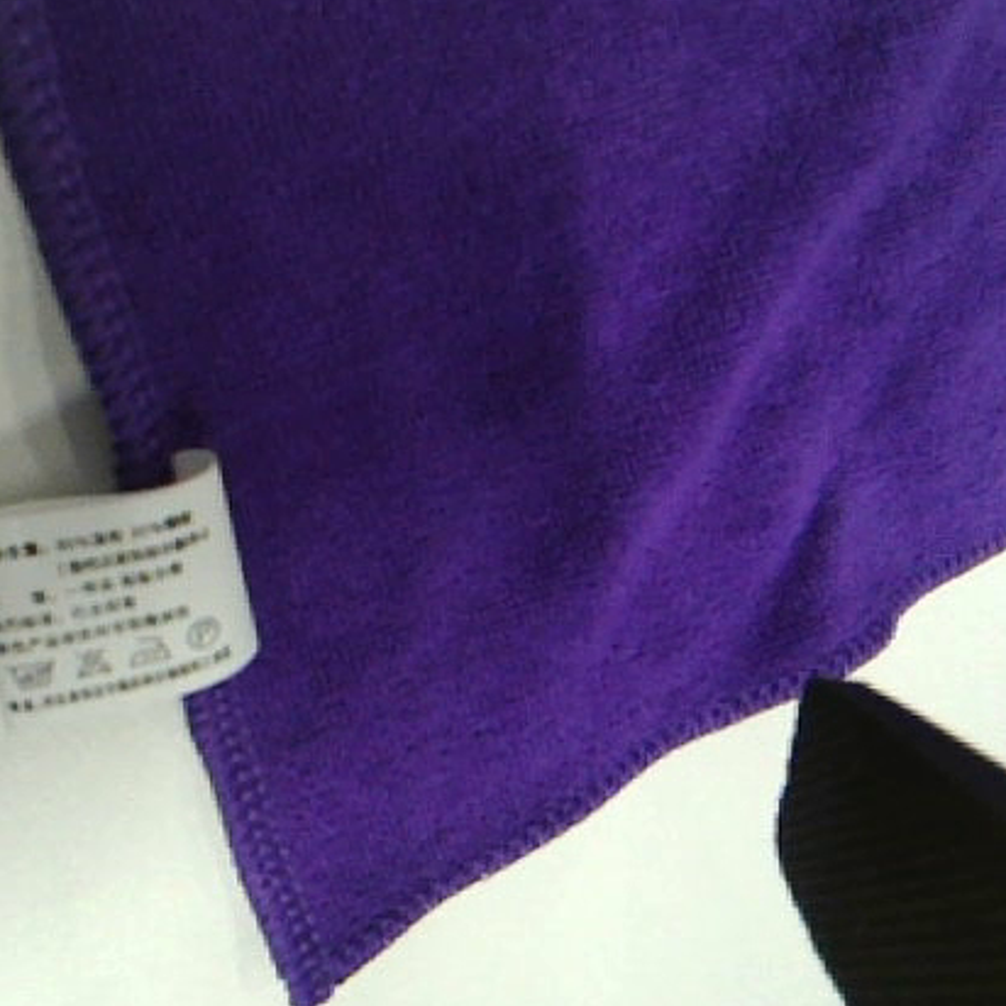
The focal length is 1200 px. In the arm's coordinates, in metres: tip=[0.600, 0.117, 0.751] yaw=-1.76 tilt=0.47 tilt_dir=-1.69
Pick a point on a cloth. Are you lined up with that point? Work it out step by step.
Cloth: at (575, 289)
Going straight down, the gripper lands at: (233, 669)
Gap right in the image: about 0.047 m
Gap up in the image: about 0.041 m
Image right, in the arm's axes = (cos(yaw), sin(yaw)) = (cos(-1.76), sin(-1.76)) = (-0.188, -0.982)
Image up, in the arm's axes = (-sin(yaw), cos(yaw)) = (0.982, -0.188)
Move = gap right * image right + gap up * image up = 0.047 * (-0.188, -0.982) + 0.041 * (0.982, -0.188) = (0.031, -0.054) m
New position = tip + move = (0.600, 0.117) + (0.031, -0.054) = (0.631, 0.063) m
Length of the move = sqrt(0.031^2 + (-0.054)^2) = 0.062 m
Lined up (within 0.02 m)? 0.062 >= 0.02, so no
